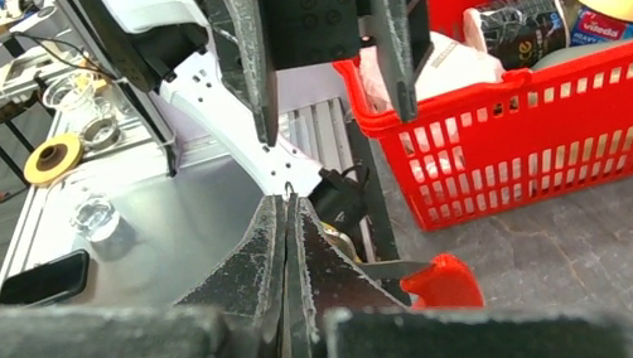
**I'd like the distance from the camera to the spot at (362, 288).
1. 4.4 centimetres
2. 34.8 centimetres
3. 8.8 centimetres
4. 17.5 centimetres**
3

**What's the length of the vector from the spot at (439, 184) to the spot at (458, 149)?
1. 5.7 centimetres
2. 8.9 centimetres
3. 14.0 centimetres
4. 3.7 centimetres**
1

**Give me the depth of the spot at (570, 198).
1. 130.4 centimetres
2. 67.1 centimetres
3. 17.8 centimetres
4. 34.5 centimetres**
2

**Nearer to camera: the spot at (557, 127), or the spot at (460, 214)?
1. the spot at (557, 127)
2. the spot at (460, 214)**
1

